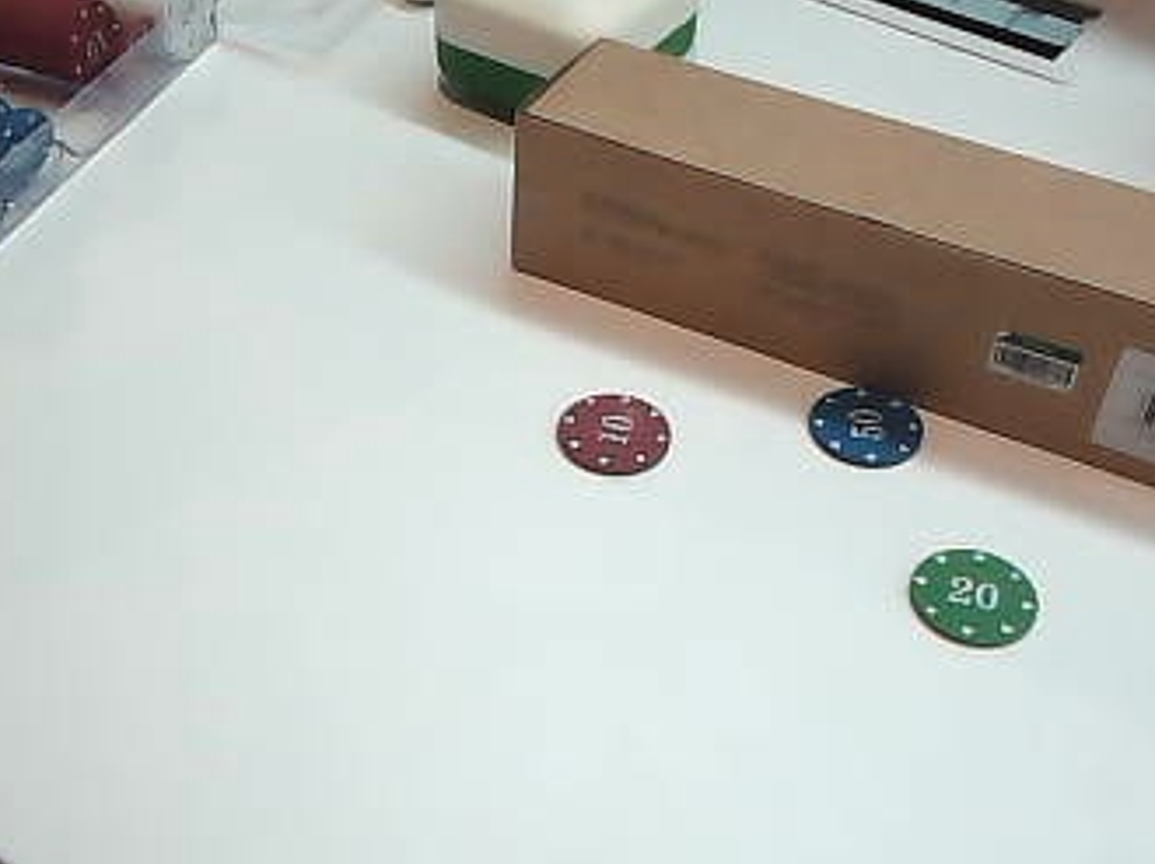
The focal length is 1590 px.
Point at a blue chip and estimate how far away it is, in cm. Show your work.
Location: (862, 428)
Edge pixels: (810, 426), (922, 426)
Apparent span = 922 - 810 = 112 px
Actual span ≈ 3.8 cm
Distance = focal length · actual span / apparent span = 1590 · 3.8 / 112 = 53.9 cm
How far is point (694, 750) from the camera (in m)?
0.448
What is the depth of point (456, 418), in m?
0.544
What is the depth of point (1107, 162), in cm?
66.4
